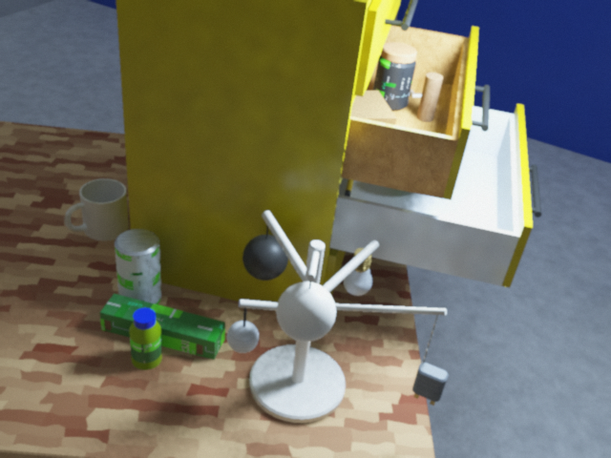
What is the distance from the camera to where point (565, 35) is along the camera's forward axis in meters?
3.438

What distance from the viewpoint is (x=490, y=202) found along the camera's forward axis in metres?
1.176

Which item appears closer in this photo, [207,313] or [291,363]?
[291,363]

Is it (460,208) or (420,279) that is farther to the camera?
(420,279)

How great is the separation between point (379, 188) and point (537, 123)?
2848 millimetres

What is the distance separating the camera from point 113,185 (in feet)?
4.015

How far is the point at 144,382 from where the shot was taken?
96.0 centimetres

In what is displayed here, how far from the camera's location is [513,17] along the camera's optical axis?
138.39 inches

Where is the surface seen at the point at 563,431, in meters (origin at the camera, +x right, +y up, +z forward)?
(0.822, -0.646, 2.146)

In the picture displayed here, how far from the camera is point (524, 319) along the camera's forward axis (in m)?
2.560

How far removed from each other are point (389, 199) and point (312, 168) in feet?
0.835

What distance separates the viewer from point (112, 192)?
123.3cm

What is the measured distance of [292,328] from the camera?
733 mm

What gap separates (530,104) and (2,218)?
3.117 m

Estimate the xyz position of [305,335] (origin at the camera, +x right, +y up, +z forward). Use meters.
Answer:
(0.001, -0.116, 0.734)

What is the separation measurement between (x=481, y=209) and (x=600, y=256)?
204.8 cm

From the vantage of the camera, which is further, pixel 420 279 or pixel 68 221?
pixel 420 279
